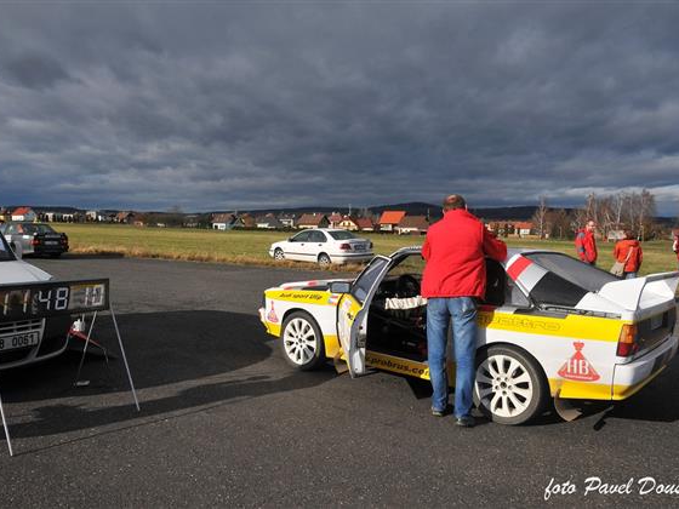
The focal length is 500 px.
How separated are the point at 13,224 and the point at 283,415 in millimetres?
23511

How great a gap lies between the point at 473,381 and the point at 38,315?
358 cm

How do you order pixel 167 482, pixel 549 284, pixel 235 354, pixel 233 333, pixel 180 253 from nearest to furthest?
1. pixel 167 482
2. pixel 549 284
3. pixel 235 354
4. pixel 233 333
5. pixel 180 253

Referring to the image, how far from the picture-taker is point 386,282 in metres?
5.81

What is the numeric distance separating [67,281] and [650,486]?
15.0 feet

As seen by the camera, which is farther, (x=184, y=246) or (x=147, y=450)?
(x=184, y=246)

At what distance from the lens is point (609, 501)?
10.1 ft

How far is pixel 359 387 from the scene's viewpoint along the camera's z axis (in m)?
5.07

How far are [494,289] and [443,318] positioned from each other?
22.2 inches

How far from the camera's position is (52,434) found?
12.2ft

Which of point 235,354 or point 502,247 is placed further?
point 235,354

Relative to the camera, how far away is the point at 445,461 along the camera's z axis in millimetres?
3472

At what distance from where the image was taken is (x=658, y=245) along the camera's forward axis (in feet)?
231

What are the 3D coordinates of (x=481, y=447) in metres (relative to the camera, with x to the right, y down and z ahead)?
(1.04, 1.41, 3.71)

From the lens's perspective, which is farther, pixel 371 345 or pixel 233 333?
pixel 233 333

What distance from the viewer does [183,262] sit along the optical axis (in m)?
20.1

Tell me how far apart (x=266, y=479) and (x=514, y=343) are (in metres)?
2.22

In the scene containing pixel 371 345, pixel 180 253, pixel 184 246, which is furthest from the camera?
pixel 184 246

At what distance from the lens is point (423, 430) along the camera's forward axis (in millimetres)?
3996

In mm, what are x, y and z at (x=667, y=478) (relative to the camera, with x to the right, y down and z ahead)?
(2116, 1446, 3337)

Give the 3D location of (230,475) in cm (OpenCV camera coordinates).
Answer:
(-69, 142, 318)

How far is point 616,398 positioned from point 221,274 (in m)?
13.2

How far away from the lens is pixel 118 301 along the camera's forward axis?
9.95m
